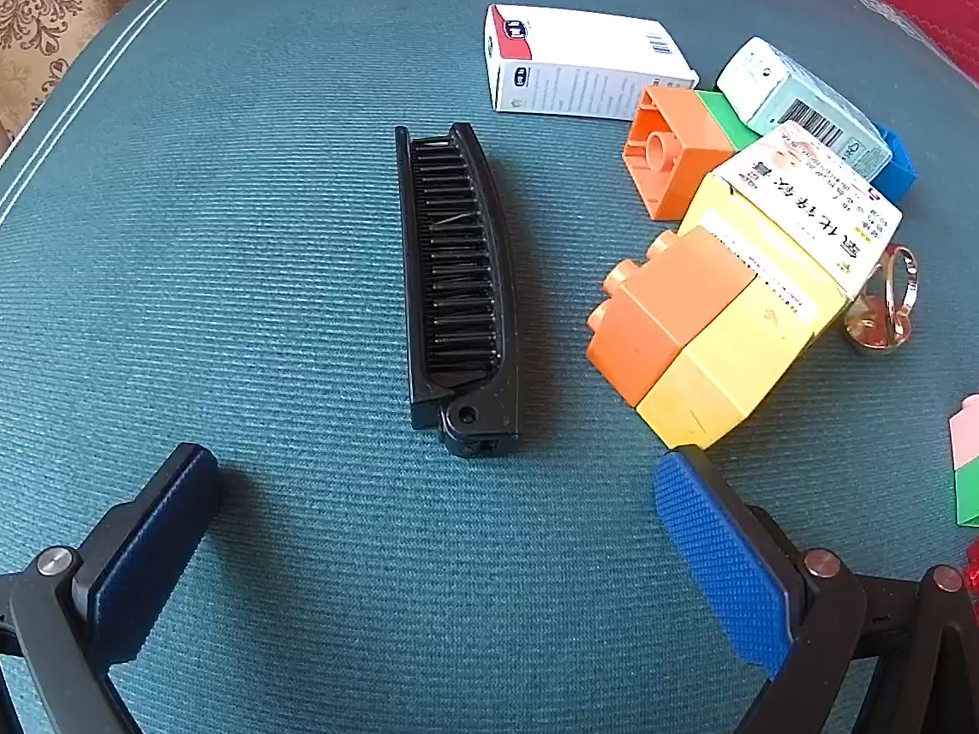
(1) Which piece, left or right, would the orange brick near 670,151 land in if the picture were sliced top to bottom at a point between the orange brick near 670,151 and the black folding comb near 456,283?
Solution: Right
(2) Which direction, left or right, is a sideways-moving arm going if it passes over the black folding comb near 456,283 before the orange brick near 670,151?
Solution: Right
